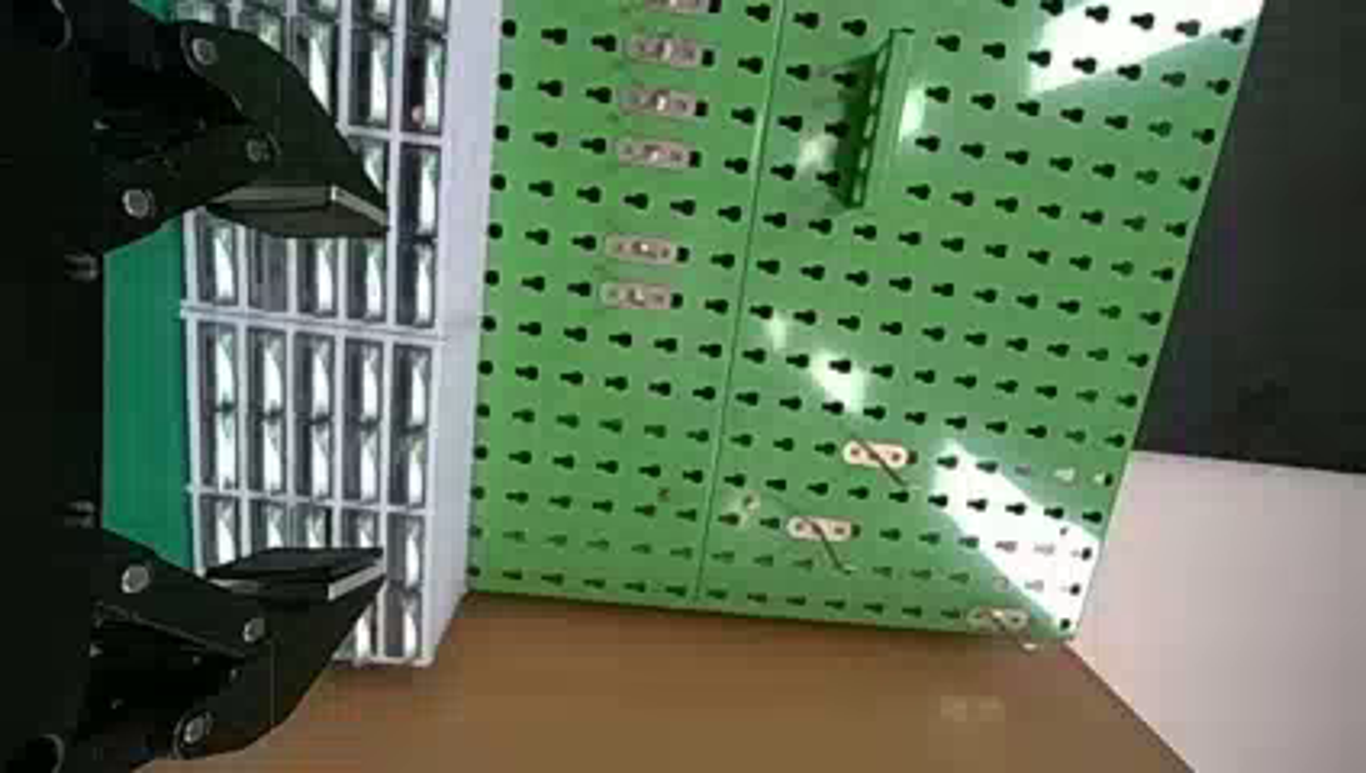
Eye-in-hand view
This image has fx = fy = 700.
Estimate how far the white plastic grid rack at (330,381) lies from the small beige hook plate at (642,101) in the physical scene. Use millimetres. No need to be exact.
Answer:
409 mm
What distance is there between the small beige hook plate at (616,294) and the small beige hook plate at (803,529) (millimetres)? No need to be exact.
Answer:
354 mm
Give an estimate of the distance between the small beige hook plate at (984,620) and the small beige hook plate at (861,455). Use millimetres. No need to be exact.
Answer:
282 mm
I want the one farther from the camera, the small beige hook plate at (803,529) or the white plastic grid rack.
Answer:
the small beige hook plate
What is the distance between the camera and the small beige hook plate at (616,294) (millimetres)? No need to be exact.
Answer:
756 mm
